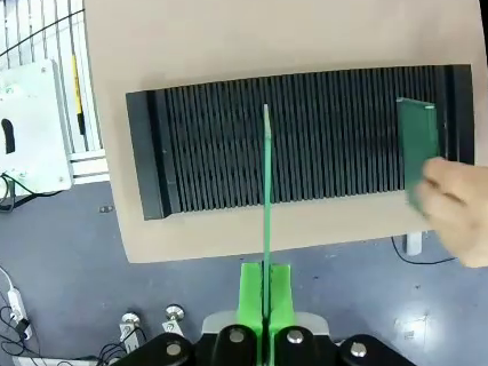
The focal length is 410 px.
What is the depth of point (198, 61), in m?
0.557
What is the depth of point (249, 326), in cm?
11.2
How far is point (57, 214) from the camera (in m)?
1.550
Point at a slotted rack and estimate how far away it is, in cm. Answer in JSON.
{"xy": [293, 152], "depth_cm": 56.9}
